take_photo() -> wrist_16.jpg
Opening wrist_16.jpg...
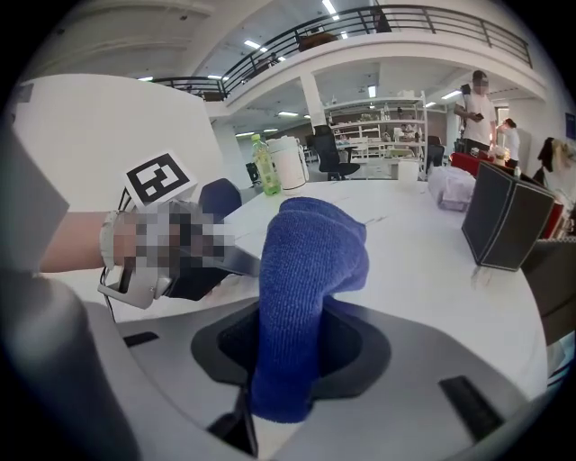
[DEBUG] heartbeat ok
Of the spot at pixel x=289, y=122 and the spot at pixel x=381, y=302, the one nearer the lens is the spot at pixel x=381, y=302.
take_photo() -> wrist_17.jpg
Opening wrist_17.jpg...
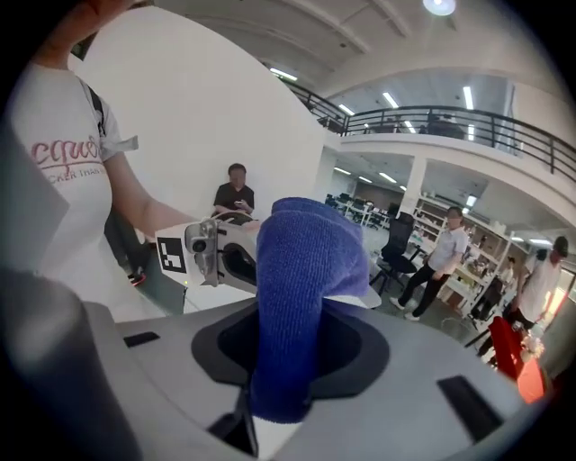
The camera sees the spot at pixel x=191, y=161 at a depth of 4.1 ft.
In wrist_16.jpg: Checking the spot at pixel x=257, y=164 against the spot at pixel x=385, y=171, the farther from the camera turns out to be the spot at pixel x=385, y=171.
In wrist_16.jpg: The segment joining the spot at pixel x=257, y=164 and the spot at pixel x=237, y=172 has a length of 17.8 ft.
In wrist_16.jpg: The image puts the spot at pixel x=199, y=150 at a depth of 4.7 ft.
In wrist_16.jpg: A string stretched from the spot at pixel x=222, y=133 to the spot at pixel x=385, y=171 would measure 17.7 ft.
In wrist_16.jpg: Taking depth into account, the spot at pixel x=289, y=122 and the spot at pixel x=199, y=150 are 17.5 ft apart.
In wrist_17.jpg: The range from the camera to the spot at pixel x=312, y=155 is 6.4 ft.
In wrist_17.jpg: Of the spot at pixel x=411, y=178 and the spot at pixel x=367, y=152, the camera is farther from the spot at pixel x=367, y=152.
